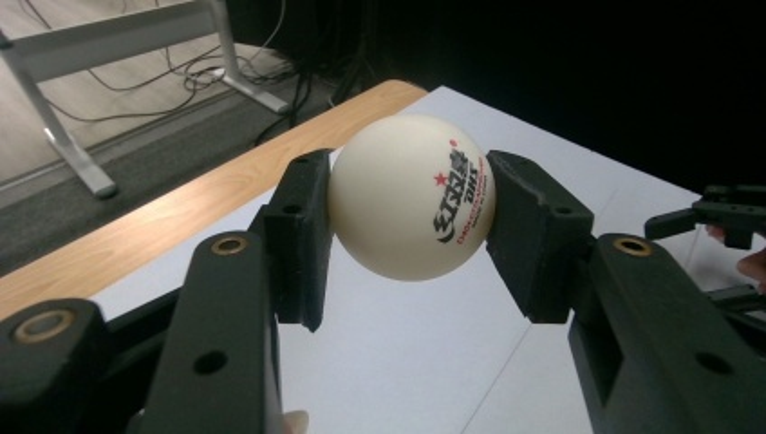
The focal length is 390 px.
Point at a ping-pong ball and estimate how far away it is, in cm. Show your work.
Pixel: (411, 192)
Opposite edges: (329, 197), (494, 197)
Size in the image = 494 − 329 = 165 px
Physical size ≈ 4.3 cm
Distance from the camera = focal length × physical size / size in the image = 390 × 4.3 / 165 = 10.2 cm
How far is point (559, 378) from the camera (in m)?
0.310
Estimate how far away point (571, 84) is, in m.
1.146
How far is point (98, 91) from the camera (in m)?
1.897
